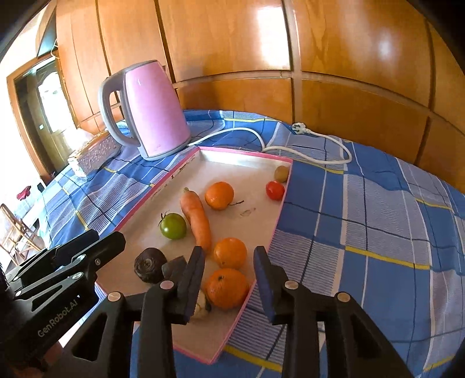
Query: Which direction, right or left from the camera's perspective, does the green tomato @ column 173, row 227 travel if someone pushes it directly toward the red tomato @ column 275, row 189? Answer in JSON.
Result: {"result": "right"}
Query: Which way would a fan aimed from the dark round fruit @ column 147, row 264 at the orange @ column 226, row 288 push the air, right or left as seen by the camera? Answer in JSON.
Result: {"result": "right"}
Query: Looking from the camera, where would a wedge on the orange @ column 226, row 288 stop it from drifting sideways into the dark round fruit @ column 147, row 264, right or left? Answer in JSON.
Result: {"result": "left"}
